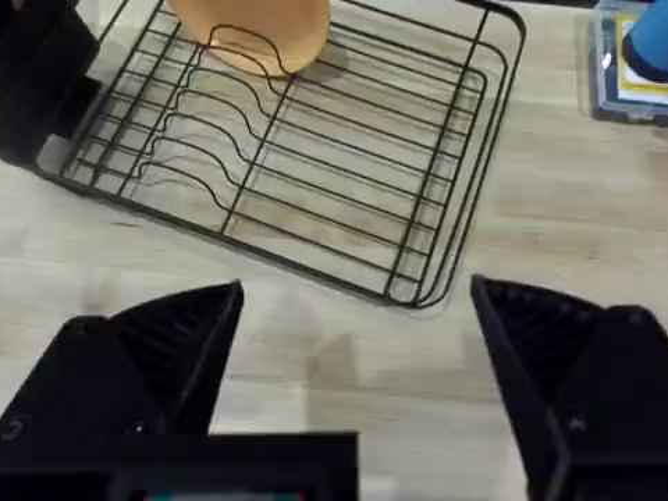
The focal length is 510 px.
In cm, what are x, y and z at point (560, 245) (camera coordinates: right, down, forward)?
(22.5, -0.5, 50.0)

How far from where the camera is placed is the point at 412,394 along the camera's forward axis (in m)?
0.46

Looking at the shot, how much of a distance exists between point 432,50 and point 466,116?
0.09 m

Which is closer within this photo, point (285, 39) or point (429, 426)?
point (429, 426)

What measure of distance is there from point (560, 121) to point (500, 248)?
16.2 cm

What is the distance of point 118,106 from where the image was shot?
0.54 meters

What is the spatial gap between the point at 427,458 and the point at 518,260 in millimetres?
205

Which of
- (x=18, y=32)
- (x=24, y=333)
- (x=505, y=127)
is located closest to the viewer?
(x=18, y=32)

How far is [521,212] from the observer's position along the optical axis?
0.51 meters

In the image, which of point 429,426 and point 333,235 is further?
point 333,235

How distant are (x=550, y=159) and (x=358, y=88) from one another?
0.713 feet

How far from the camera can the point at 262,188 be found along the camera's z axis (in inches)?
20.33

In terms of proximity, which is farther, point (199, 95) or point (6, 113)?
point (199, 95)

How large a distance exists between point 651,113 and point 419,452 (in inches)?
16.14

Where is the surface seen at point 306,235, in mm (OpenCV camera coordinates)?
(-27, -15, 503)

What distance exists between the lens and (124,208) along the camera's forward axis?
1.685ft

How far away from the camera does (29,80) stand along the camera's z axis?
17.74 inches

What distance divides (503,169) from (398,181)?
0.362 feet

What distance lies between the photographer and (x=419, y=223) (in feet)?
1.66

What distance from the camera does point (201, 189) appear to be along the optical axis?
51.7cm

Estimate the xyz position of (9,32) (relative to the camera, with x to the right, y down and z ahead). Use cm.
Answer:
(-26.3, -17.7, 41.7)

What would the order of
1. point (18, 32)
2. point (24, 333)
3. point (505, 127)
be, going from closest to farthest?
point (18, 32) → point (24, 333) → point (505, 127)

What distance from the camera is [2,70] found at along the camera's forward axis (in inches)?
16.56
